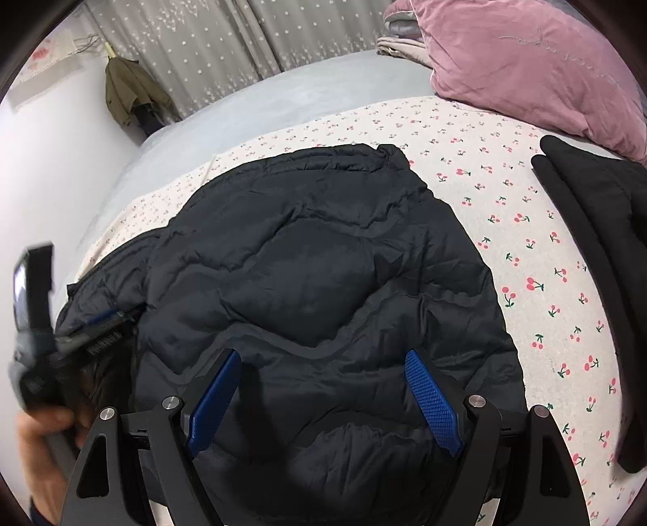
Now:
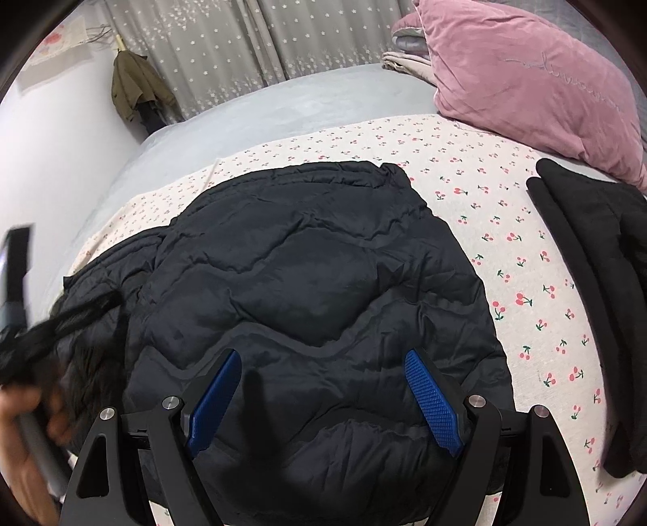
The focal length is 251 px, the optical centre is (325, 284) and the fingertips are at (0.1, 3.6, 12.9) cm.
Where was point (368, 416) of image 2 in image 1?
[369, 419]
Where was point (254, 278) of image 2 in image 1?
[245, 275]
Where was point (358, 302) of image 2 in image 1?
[354, 297]
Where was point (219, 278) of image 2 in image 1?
[211, 277]
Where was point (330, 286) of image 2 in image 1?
[324, 281]
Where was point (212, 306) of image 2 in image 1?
[204, 308]
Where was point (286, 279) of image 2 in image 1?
[278, 276]
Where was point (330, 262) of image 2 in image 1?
[324, 255]
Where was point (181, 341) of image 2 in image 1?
[176, 346]
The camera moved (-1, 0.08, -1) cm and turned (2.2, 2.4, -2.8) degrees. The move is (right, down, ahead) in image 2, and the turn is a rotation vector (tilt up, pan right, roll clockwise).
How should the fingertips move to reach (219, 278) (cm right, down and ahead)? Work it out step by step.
Match in image 1: (211, 277)
Lens distortion: too large to triangulate
Depth ≈ 16.7 cm
Right of the camera ≈ -7.5 cm
Down from the camera ≈ -0.4 cm
Offset = (right, down, depth) − fingertips = (-7.5, -0.4, 16.7) − (0.1, 3.6, 12.9) = (-7.6, -4.0, 3.8) cm
Between the fingers? no
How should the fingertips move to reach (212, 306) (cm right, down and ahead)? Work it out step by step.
Match in image 1: (204, 308)
Lens distortion: too large to triangulate
Depth ≈ 15.3 cm
Right of the camera ≈ -7.4 cm
Down from the camera ≈ 1.5 cm
Offset = (right, down, depth) − fingertips = (-7.4, 1.5, 15.3) − (0.1, 3.6, 12.9) = (-7.5, -2.1, 2.4) cm
Between the fingers? no
